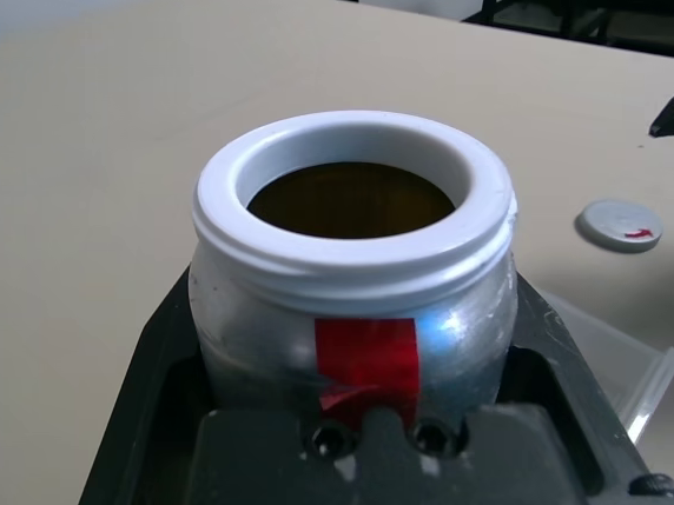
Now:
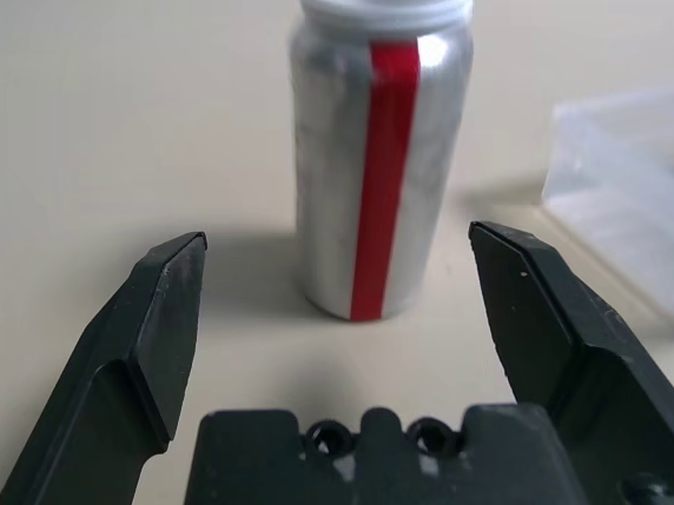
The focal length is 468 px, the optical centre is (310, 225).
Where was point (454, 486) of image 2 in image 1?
on the gripper
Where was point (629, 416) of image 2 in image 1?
on the gripper
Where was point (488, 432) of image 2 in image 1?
on the gripper
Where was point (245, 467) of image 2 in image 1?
on the gripper
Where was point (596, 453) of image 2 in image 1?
on the gripper
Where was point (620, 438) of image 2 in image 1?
on the gripper
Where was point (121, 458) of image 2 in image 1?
on the gripper
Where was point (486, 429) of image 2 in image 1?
on the gripper
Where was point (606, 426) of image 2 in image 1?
on the gripper
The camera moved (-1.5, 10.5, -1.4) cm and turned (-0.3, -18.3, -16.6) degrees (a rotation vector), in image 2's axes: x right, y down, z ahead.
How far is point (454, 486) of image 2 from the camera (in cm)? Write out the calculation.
Same point in image 1: it moves with the camera, so can't triangulate
Depth ≈ 5.5 cm
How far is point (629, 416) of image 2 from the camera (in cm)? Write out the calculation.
Same point in image 1: it moves with the camera, so can't triangulate
Depth ≈ 7.1 cm
